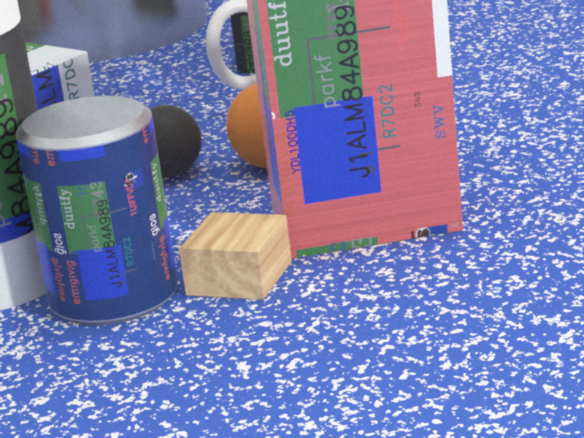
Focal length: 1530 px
**Find the real distance, not the image one, between the surface at [198, 10] and the ball at [175, 139]. Tell me briefly.**
Around 36.7 centimeters, point to point.

**How far apart are the can at [98, 209] and the block at [236, 255] in real space, point to point? Tell me briefly.**
Just about 8.2 centimeters.

**Estimate depth: the block at [236, 255]. Answer in a sentence.**
Its depth is about 83.8 centimeters.

**Please report the distance between the lens and the can at [98, 209]. Tell me briefly.**
80.6 centimeters from the camera.

**Report the depth value at the ball at [175, 139]. Answer in a sentence.**
It's about 100.4 centimeters away.

**Please report the distance between the lens and the surface at [58, 16]. Tell me briefly.**
Maybe 128.1 centimeters.

**Any idea how far the surface at [567, 386] is from the surface at [99, 319]? Tell me briefly.**
About 26.0 centimeters apart.

**Who's closer to the camera, the surface at [438, 135] or the surface at [198, 10]? Answer in a sentence.**
The surface at [438, 135] is closer to the camera.

